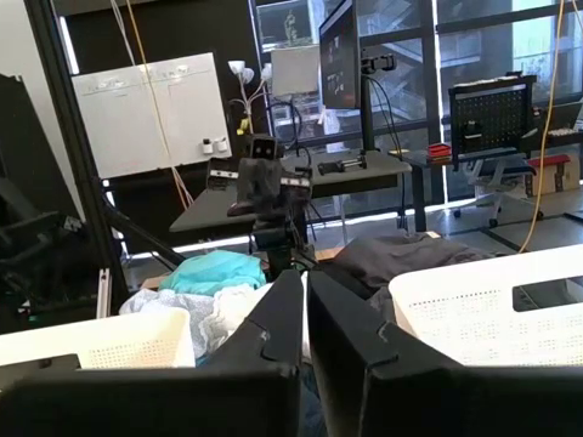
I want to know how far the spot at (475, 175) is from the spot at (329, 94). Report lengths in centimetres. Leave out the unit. 238.6
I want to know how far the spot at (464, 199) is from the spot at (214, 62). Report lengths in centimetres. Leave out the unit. 252.3
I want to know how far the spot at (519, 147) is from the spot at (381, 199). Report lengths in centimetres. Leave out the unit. 139.6
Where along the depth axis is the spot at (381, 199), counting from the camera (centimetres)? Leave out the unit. 361.7
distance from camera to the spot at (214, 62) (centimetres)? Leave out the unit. 329.5
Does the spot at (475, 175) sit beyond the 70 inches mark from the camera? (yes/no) Yes
